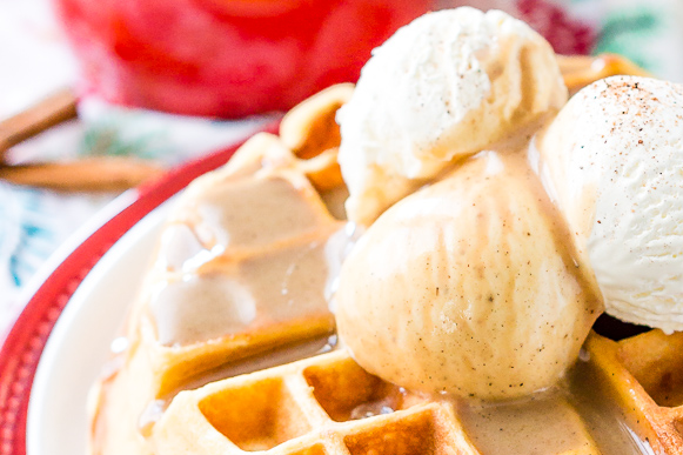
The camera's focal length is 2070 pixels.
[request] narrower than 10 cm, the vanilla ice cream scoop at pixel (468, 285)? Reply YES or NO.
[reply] YES.
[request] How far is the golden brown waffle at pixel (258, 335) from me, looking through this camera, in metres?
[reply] Approximately 0.439 m.
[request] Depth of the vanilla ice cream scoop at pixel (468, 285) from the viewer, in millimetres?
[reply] Approximately 411 mm.
